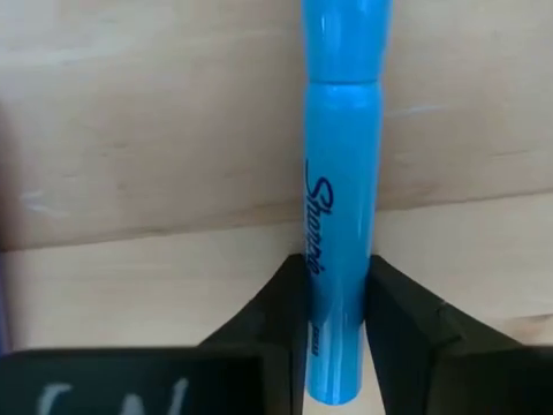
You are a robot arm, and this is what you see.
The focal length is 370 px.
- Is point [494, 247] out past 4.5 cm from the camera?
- Yes.
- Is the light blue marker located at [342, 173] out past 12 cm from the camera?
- No.
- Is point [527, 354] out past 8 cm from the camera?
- No.
